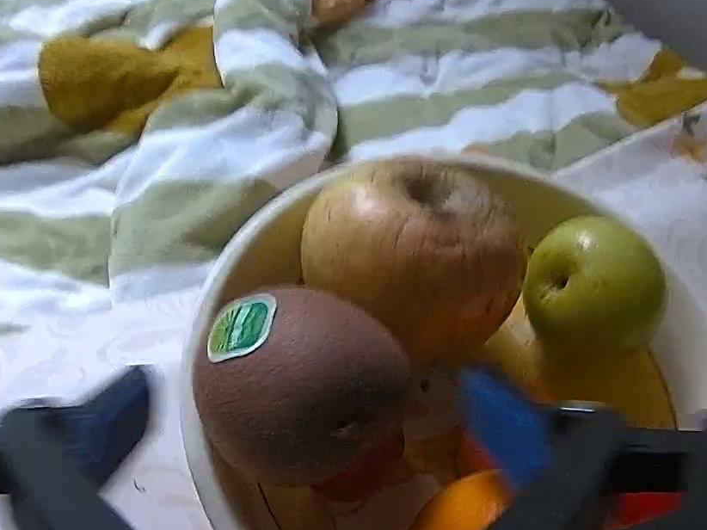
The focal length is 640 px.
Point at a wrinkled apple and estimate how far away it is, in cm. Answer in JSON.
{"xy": [414, 249], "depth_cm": 17.7}
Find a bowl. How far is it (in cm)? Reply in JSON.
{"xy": [706, 361], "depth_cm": 20.8}
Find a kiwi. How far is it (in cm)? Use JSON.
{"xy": [302, 387], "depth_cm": 13.2}
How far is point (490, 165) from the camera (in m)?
0.25
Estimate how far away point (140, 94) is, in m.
0.55
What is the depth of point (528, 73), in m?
0.68
